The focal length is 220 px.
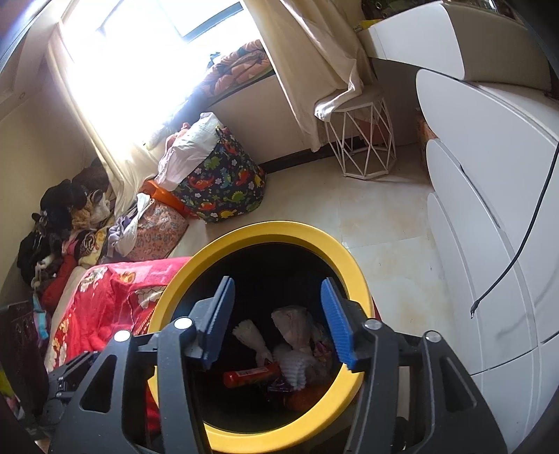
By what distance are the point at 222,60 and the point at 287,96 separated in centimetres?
55.0

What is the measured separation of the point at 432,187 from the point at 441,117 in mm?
618

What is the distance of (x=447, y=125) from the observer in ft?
0.99

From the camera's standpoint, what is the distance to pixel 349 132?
43.21 inches

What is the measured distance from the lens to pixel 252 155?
1438 mm

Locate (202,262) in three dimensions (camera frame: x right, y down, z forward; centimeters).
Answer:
(-10.9, 4.8, 29.0)

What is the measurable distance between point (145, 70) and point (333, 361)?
7.347 ft

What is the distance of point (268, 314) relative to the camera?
0.35 m

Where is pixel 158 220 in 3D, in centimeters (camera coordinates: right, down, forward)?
(-86.9, -6.2, 138.0)

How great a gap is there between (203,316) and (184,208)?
173.8cm

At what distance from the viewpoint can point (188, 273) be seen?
28.4 cm

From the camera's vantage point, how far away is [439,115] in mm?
319

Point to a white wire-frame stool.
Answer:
[363, 140]

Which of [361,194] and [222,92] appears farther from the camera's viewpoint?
[222,92]

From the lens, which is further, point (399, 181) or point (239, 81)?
point (239, 81)

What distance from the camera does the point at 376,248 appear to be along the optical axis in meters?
0.77

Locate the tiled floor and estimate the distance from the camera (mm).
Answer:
(384, 217), 846 mm

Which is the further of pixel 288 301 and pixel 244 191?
pixel 244 191

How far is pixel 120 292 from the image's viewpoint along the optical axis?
34.7cm
